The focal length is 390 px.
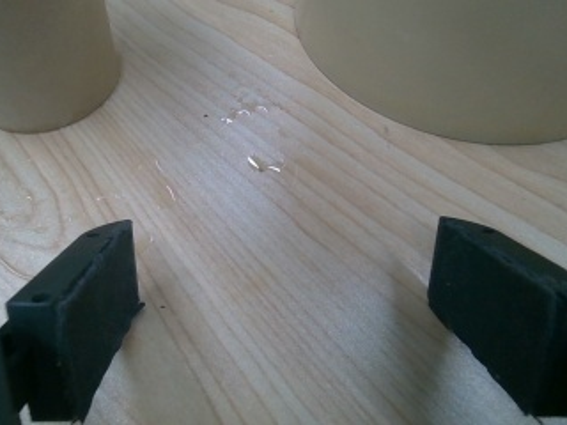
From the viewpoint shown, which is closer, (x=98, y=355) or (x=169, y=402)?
(x=98, y=355)

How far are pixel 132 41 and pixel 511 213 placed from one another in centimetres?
14.8

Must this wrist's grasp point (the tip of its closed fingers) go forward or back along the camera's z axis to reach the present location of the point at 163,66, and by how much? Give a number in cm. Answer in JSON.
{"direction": "forward", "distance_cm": 3.0}

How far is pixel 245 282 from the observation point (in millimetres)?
104

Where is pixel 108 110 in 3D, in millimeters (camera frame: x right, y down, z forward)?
(-62, -36, 131)

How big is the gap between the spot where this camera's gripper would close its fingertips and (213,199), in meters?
0.023

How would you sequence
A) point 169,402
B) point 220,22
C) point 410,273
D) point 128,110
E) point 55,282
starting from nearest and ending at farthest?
point 55,282 < point 169,402 < point 410,273 < point 128,110 < point 220,22

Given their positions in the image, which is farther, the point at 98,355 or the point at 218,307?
the point at 218,307

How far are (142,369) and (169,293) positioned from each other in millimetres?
20

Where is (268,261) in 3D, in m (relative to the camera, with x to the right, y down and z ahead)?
(-0.004, 0.014, 0.108)

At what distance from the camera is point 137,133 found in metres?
0.126

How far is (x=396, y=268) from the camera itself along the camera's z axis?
0.109 meters

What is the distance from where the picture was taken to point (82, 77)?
11.8 cm

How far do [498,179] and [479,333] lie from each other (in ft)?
0.220

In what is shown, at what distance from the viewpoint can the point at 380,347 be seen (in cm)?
9.8

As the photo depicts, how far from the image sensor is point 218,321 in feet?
0.323

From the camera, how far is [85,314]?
0.199 feet

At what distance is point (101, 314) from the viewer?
6.7 centimetres

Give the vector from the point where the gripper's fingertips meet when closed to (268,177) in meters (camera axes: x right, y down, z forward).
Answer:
(-0.004, -0.017, 0.008)

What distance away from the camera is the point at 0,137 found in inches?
4.79

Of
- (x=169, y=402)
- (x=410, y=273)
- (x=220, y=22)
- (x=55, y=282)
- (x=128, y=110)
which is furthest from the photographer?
(x=220, y=22)

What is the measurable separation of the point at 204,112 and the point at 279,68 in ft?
0.114

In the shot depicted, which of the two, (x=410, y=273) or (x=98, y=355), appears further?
(x=410, y=273)

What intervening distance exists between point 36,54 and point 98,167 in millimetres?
36

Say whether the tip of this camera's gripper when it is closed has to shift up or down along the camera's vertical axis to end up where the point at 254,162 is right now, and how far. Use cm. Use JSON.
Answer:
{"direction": "up", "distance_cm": 2.3}

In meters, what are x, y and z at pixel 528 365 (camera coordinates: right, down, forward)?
(0.040, 0.025, 0.066)

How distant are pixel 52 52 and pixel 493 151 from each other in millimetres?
140
